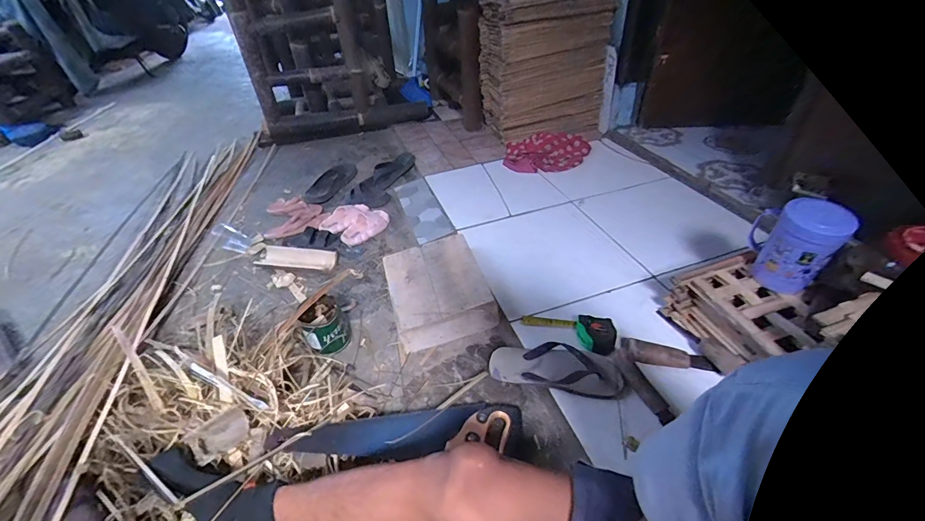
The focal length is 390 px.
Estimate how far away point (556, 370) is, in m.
0.771
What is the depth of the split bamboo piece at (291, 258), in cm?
119.7
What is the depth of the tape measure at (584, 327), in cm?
87.0
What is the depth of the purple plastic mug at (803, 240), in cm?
74.3
